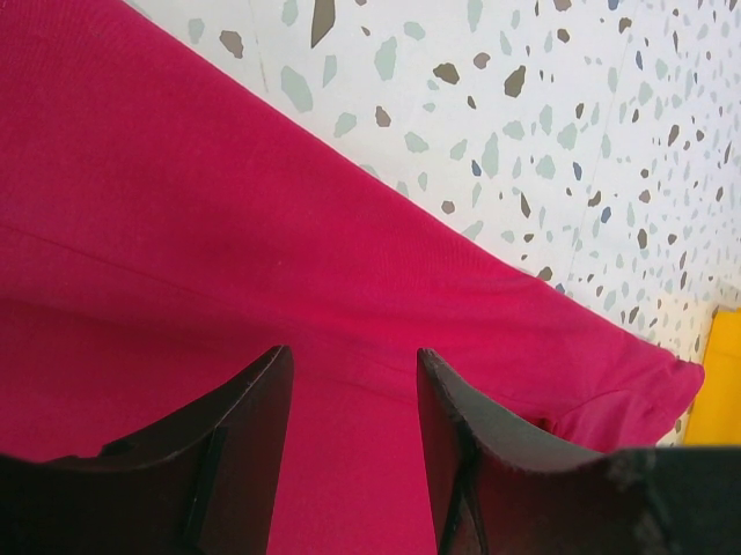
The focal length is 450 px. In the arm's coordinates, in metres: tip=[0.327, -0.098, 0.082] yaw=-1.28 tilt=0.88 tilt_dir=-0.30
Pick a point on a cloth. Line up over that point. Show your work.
Cloth: pixel (183, 234)
Spot straight below the gripper: (272, 315)
Offset right in the image: about -0.036 m
Offset up in the image: about 0.038 m
Image right, in the arm's axes = (cos(yaw), sin(yaw)) = (cos(-1.28), sin(-1.28)) = (0.287, -0.958)
Image up, in the arm's axes = (-sin(yaw), cos(yaw)) = (0.958, 0.287)
Move = offset right * image right + offset up * image up = -0.036 * (0.287, -0.958) + 0.038 * (0.958, 0.287) = (0.026, 0.045) m
Target = tip + move = (0.327, -0.098) + (0.026, 0.045) = (0.353, -0.053) m
Distance to move = sqrt(0.026^2 + 0.045^2) = 0.052 m
Already lined up (within 0.02 m)? 0.052 >= 0.02, so no
